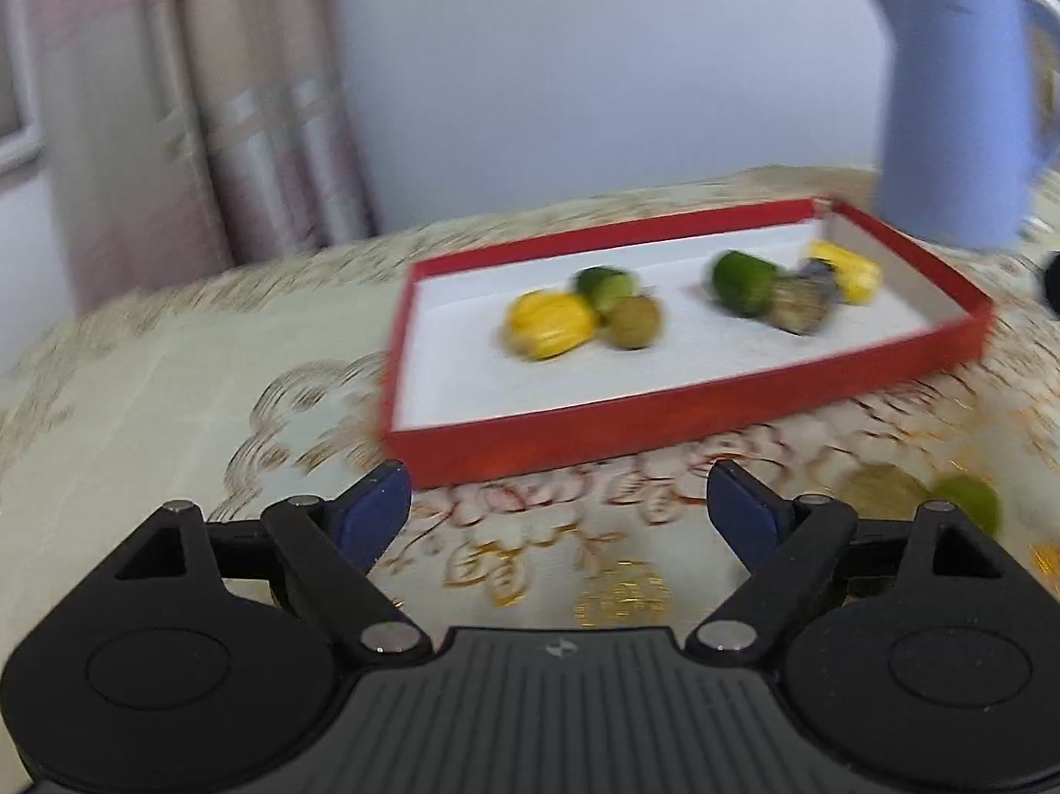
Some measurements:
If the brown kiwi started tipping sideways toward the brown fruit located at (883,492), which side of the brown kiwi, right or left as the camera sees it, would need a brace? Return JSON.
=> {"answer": "right"}
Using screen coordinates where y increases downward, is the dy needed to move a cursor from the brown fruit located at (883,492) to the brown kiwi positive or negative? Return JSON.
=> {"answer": "negative"}
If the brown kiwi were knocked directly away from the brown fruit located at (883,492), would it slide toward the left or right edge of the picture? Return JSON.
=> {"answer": "left"}
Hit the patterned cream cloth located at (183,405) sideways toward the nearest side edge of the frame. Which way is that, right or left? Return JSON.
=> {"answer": "left"}
